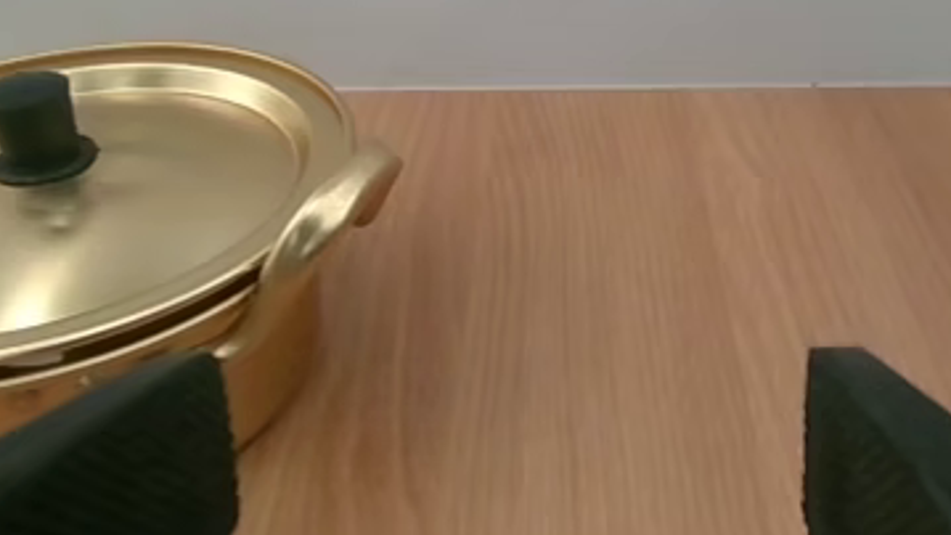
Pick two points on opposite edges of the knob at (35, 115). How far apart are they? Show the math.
Actual span ≈ 3.3 cm
Endpoints: (27, 71), (48, 183)
Span in pixels = √((48 - 27)² + (183 - 71)²) = 114 px
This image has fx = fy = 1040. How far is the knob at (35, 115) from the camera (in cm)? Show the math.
Distance = focal length · actual span / span in pixels = 1040 · 3.3 / 114 = 30.1 cm
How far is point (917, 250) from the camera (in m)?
0.393
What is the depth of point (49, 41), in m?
0.504
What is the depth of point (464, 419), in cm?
32.3
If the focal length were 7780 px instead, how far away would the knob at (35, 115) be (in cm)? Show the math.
Distance = focal length · actual span / span in pixels = 7780 · 3.3 / 114 = 225.2 cm
